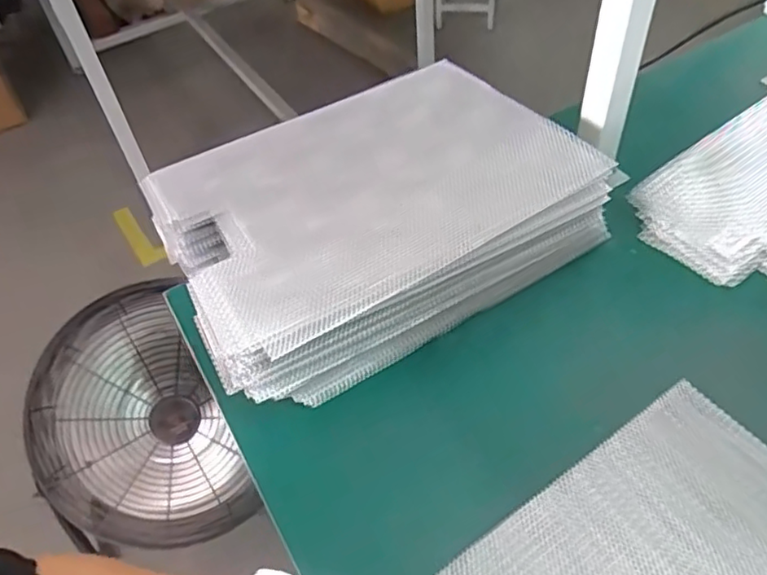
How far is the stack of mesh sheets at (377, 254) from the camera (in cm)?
57.8
